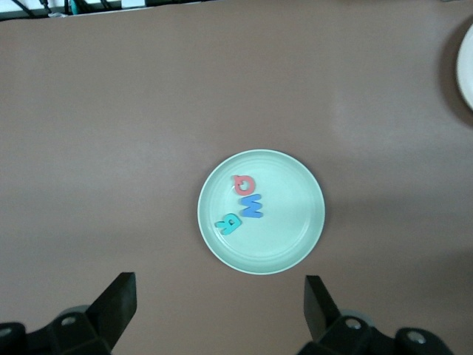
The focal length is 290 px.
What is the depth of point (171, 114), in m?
0.475
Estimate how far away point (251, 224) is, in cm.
47.4
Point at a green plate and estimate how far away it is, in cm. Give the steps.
Pixel: (264, 244)
Opposite edges: (216, 167), (305, 256)
Apparent span = √((305 − 216)² + (256 − 167)²) = 126 px
Actual span ≈ 20.0 cm
Distance from the camera = focal length × actual span / apparent span = 290 × 20.0 / 126 = 46.0 cm
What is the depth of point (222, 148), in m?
0.475
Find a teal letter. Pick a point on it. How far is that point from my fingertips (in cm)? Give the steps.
Where the fingertips would meet: at (220, 289), depth ≈ 16.4 cm
Teal letter: at (230, 222), depth ≈ 47.1 cm
Ahead = object depth − fingertip depth = 47.1 − 16.4 = 30.7 cm
Right of the fingertips ≈ -0.3 cm
Down from the fingertips ≈ 0.6 cm
Straight-line distance = √(ahead² + right² + down²) = √(30.7² + (-0.3)² + 0.6²) = 30.7 cm
